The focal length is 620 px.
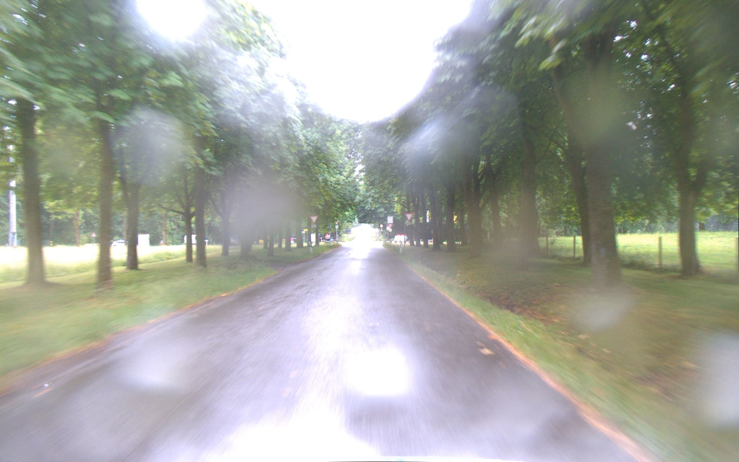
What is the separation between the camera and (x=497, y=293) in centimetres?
1935

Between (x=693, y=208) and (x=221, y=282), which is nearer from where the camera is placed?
(x=221, y=282)

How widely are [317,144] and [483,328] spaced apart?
24233 millimetres

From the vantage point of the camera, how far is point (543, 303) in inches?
623

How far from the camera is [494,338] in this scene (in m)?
9.13

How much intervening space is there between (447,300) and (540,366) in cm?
681

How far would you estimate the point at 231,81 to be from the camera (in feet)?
63.1

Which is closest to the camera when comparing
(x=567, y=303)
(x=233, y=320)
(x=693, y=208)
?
(x=233, y=320)

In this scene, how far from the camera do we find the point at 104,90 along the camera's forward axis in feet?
55.3

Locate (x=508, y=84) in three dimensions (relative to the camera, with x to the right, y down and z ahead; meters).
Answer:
(4.44, -4.57, 20.80)

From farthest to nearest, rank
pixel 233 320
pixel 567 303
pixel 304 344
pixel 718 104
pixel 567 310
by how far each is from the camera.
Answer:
pixel 718 104 > pixel 567 303 > pixel 567 310 > pixel 233 320 > pixel 304 344

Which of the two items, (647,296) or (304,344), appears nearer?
(304,344)

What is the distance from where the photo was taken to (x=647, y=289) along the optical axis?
15842mm

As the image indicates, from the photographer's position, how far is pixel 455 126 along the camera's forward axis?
97.6 ft

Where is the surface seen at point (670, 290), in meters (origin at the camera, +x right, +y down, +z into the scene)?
(7.72, 1.58, 16.26)

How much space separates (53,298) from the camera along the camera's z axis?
59.4 feet

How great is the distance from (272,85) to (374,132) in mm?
14635

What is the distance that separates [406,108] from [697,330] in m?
10.6

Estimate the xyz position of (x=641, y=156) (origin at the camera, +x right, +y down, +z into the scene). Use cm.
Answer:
(1350, -341, 3152)

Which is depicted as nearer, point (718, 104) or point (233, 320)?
point (233, 320)

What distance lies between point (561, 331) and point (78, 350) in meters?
8.29

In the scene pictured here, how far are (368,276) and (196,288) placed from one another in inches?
274

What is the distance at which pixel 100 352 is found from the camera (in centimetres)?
860
